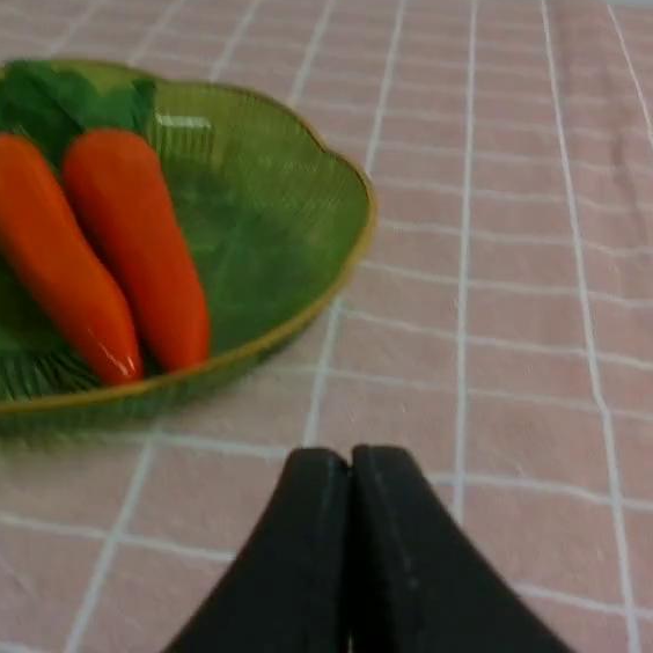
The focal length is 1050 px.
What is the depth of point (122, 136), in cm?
41.7
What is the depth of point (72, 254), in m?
0.365
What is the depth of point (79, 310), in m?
0.349
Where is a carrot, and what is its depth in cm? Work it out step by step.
Pixel: (6, 188)
Endpoints: (10, 265), (76, 220)
Size in pixels = √((76 - 10)² + (265 - 220)²) = 80 px
Actual size ≈ 2.8 cm
Distance from the camera = focal length · actual size / size in pixels = 1050 · 2.8 / 80 = 36.8 cm
